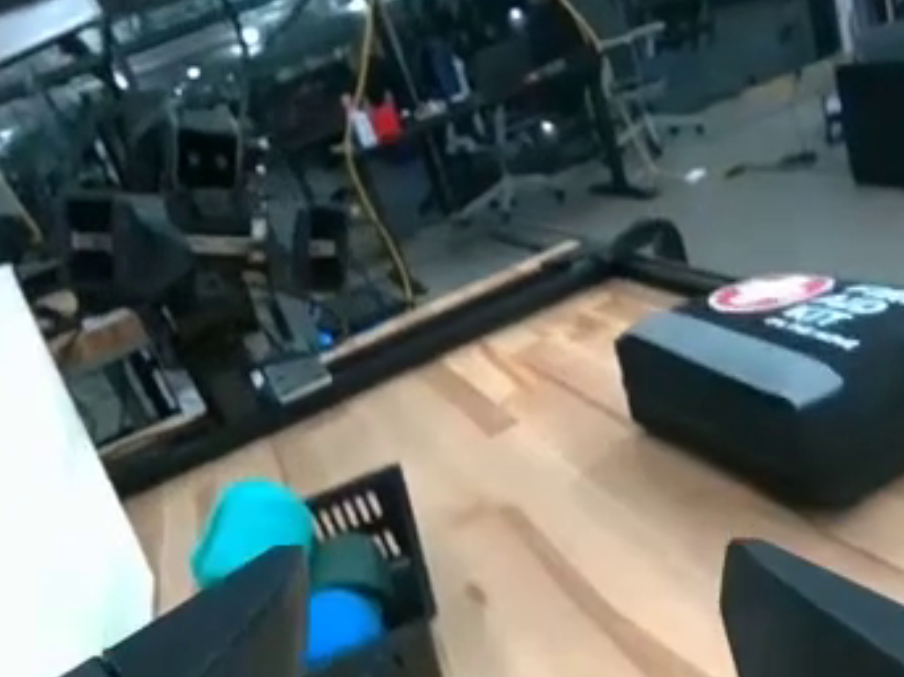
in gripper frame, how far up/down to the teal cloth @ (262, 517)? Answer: 4.7in down
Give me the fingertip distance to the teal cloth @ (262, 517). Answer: approx. 12.4in
